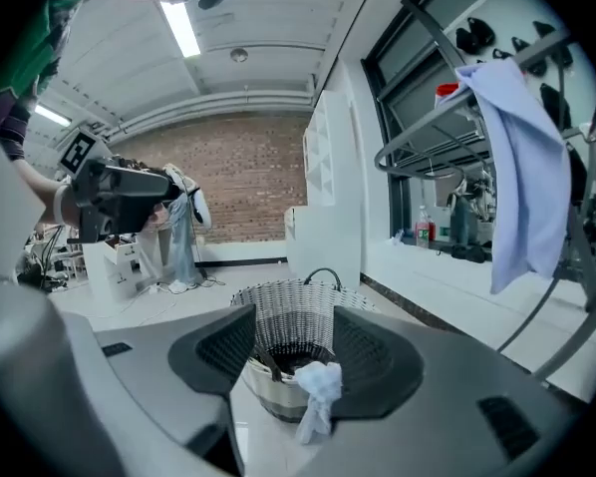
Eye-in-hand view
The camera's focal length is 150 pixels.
Tell me the distance from the viewpoint to the spot at pixel (194,248). [feet] No need to be exact.

The depth is 7 feet.

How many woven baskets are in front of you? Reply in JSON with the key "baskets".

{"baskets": 1}

how far apart the basket located at (296,311) and the spot at pixel (194,248)
[feet] No need to be exact.

~7 feet

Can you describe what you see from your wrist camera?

My gripper's two dark-padded jaws are open in front of a woven basket, with a pale cloth hanging by its rim. To the right, a light lavender cloth is draped over a metal rack beside a window. Further back there are white shelves, a brick wall and someone standing in the room.

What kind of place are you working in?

I'm in an indoor room that looks like a workshop or lab, with a pale floor and a brick wall at the back.

Farther one, the spot at pixel (177,133) or the basket located at (296,311)?

I think the spot at pixel (177,133).

